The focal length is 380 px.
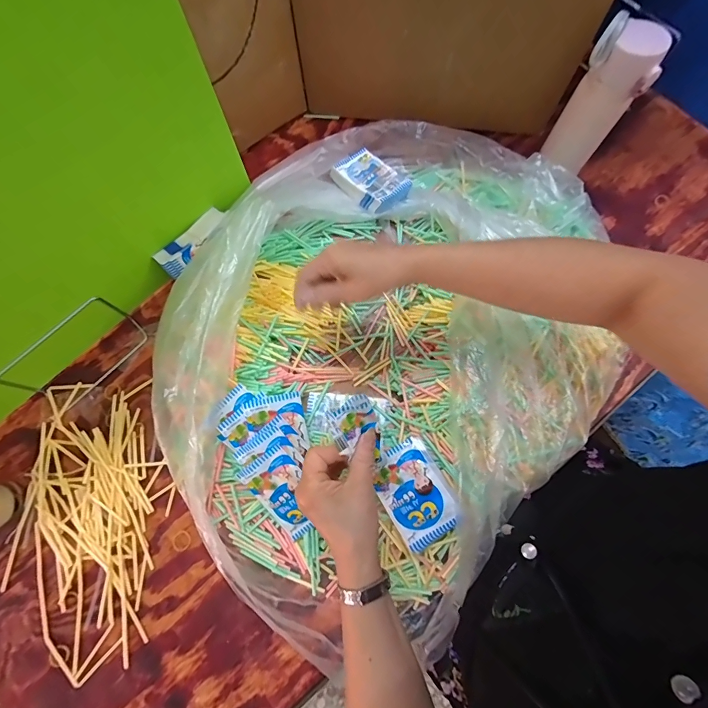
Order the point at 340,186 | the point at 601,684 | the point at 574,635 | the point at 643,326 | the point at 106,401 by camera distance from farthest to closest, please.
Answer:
the point at 340,186, the point at 106,401, the point at 643,326, the point at 574,635, the point at 601,684

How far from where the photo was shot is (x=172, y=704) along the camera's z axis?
42.4cm

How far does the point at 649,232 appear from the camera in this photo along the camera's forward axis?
0.565 m

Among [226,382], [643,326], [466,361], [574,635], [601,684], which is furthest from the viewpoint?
[226,382]

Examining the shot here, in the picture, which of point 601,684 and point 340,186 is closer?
point 601,684

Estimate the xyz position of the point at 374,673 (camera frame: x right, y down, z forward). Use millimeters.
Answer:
(17, 259, 308)

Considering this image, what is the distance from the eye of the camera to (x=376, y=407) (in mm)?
475

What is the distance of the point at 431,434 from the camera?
448 millimetres

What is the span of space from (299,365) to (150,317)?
231 mm

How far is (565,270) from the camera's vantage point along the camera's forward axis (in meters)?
0.337

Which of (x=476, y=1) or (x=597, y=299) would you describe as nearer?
(x=597, y=299)

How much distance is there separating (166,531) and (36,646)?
0.179m

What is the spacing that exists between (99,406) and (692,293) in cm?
64.8

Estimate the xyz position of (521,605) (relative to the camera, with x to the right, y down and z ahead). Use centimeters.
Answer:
(11.4, 17.2, 26.0)

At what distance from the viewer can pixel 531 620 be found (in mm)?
246

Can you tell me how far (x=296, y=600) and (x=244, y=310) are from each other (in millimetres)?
349

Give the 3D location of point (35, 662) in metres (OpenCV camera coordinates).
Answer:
(-0.363, 0.353, 0.434)

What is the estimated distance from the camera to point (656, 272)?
1.003 feet

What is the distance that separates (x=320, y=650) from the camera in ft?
1.291

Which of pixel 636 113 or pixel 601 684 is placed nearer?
pixel 601 684

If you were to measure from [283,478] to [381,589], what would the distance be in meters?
0.152

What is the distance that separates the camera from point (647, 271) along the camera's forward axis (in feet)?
1.012

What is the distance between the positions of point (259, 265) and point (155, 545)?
15.12 inches
